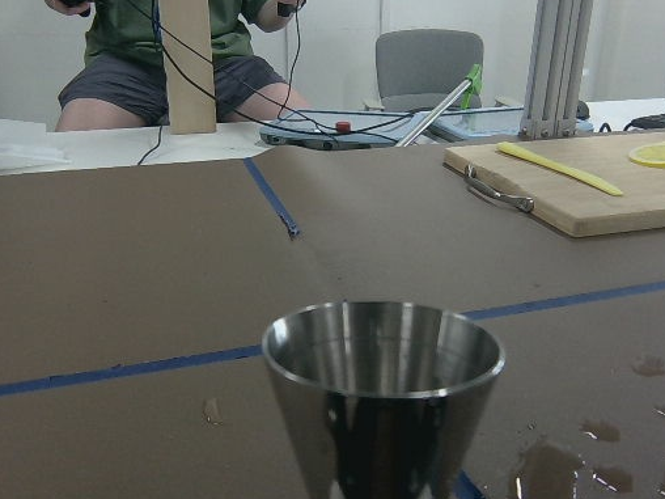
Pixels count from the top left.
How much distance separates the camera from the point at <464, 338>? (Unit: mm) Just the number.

197

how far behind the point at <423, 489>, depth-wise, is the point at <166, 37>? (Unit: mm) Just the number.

1011

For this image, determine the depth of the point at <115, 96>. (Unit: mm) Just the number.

1403

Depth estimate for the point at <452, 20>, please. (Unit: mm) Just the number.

2707

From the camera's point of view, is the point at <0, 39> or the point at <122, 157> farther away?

point at <0, 39>

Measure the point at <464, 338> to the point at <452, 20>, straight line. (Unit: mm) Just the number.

2767

